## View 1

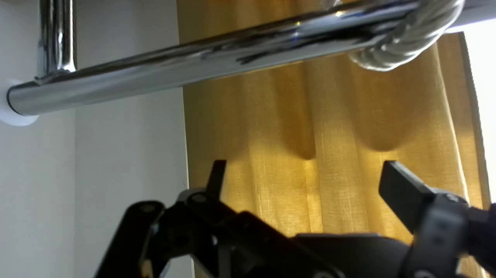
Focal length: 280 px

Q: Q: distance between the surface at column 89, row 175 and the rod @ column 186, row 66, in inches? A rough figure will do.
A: ~59 inches.
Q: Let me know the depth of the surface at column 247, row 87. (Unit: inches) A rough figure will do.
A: ~40 inches.
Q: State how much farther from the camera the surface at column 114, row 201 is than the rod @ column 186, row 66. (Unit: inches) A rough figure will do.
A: ~47 inches.
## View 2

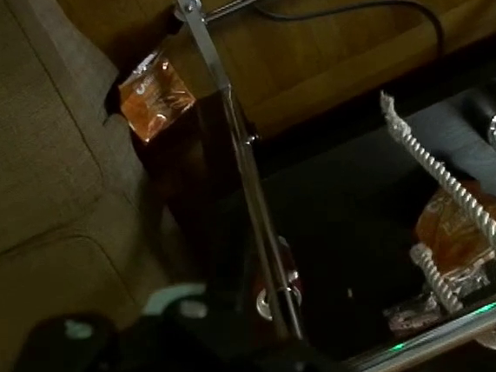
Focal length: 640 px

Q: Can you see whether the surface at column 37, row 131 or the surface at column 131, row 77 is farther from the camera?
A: The surface at column 131, row 77.
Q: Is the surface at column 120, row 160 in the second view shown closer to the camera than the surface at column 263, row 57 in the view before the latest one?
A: No.
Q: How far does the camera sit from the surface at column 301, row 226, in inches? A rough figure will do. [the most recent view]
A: ~34 inches.
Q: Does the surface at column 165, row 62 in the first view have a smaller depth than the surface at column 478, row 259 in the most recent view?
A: Yes.
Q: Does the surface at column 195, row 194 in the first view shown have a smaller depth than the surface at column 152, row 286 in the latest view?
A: Yes.
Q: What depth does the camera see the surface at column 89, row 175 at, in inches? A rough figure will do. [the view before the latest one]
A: ~57 inches.
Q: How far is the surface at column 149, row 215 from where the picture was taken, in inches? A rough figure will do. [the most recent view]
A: ~42 inches.
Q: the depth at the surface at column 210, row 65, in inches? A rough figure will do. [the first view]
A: ~7 inches.
